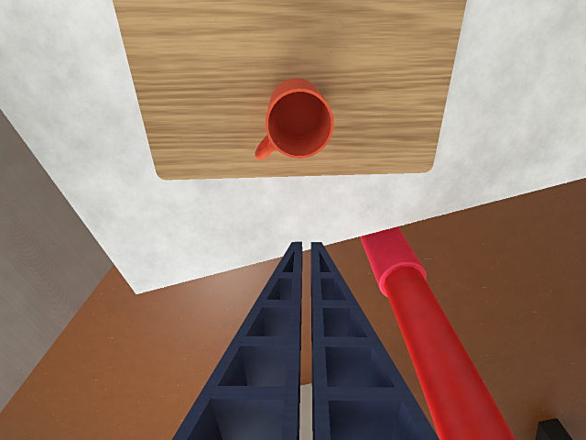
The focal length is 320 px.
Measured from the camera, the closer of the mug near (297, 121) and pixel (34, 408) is the mug near (297, 121).
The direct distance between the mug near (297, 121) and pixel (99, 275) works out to 580 millimeters.
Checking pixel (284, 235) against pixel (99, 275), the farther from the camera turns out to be pixel (99, 275).
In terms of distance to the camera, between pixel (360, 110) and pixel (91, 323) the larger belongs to pixel (91, 323).
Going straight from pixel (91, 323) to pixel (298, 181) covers 1744 millimeters.
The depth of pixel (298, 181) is 505 millimeters.
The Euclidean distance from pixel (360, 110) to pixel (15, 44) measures 450 millimeters.
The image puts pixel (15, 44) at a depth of 407 millimeters.
